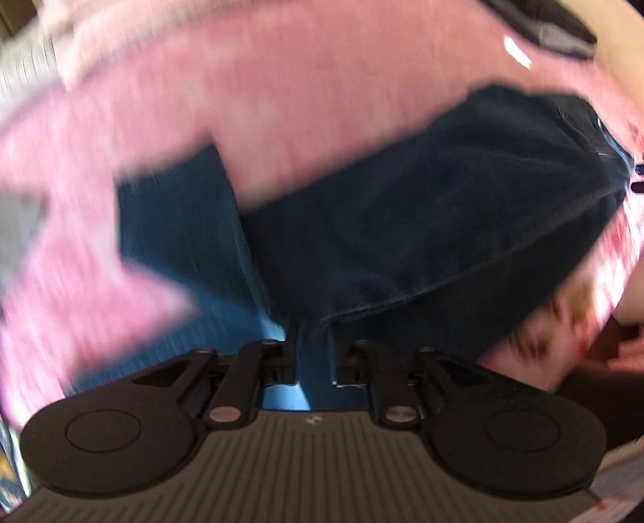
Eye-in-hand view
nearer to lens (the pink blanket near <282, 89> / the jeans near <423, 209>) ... the jeans
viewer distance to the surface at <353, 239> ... 271 millimeters
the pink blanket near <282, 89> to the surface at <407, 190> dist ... 232 millimeters
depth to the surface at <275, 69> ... 386 millimeters
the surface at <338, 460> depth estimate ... 49 millimeters
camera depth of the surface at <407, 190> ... 281 millimeters
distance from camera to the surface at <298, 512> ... 36 millimeters
